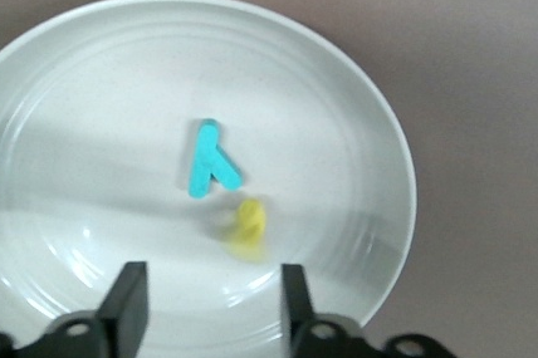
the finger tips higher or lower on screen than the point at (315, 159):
lower
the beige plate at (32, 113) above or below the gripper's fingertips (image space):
above
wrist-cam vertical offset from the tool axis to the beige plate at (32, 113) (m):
0.056 up
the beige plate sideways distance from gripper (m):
0.076 to the left
